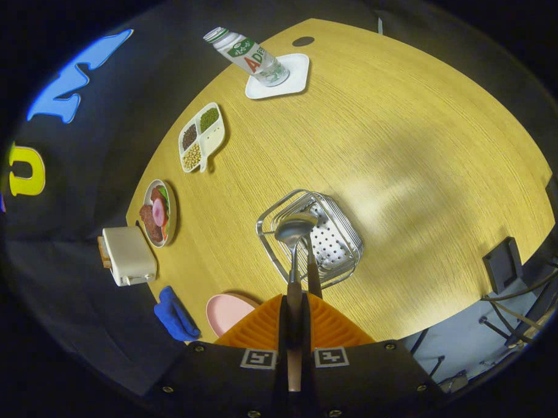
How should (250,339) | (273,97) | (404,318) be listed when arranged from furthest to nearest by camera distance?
(273,97), (404,318), (250,339)

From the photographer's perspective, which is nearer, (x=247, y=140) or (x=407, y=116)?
(x=407, y=116)

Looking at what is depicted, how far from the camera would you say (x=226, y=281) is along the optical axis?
1.230ft

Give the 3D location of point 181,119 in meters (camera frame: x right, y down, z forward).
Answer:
(-0.316, -0.328, 0.523)

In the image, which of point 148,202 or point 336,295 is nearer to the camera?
point 336,295

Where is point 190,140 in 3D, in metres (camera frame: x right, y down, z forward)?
(-0.228, -0.202, 0.449)

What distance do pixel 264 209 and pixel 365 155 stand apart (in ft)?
0.609

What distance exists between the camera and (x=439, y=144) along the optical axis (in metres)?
0.194

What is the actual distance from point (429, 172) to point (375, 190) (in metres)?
0.082

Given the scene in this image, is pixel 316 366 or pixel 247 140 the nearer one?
pixel 316 366

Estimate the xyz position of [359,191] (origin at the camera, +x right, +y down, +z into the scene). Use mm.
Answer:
(107, -28, 254)

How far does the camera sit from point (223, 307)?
1.205ft

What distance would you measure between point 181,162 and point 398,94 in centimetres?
49.0

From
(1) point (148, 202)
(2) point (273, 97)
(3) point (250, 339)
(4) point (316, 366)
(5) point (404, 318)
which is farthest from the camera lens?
(1) point (148, 202)

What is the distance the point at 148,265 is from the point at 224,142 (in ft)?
1.551

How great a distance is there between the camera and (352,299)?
248 millimetres

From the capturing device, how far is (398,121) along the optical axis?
224 mm

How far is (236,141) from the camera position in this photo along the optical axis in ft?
1.235

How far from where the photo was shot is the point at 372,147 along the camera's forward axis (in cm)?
24.5

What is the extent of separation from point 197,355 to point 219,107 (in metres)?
0.526

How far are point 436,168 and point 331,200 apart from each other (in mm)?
156

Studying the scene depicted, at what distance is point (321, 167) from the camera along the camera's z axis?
11.19 inches

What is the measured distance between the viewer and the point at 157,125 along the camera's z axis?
525 millimetres
